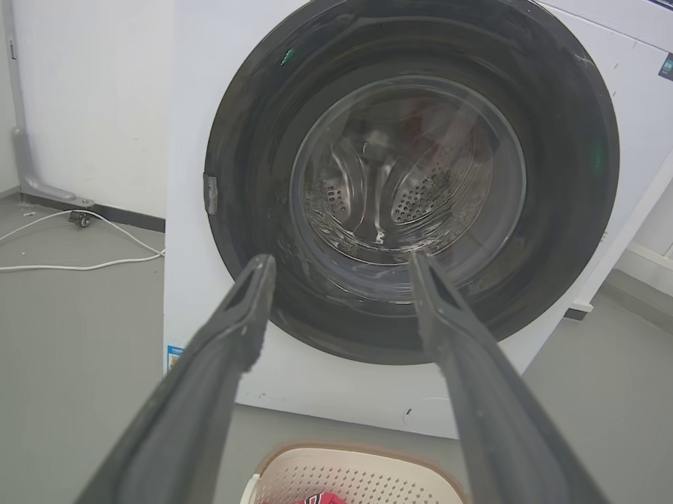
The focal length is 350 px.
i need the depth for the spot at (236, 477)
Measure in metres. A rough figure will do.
Roughly 0.56 m
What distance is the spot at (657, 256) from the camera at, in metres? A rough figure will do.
Roughly 1.45 m
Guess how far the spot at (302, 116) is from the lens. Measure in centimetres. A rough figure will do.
Roughly 39 cm
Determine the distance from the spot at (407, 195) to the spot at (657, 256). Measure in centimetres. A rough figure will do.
Roughly 166 cm
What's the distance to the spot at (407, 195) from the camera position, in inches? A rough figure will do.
Roughly 20 in
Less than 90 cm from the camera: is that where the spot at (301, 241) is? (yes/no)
Yes
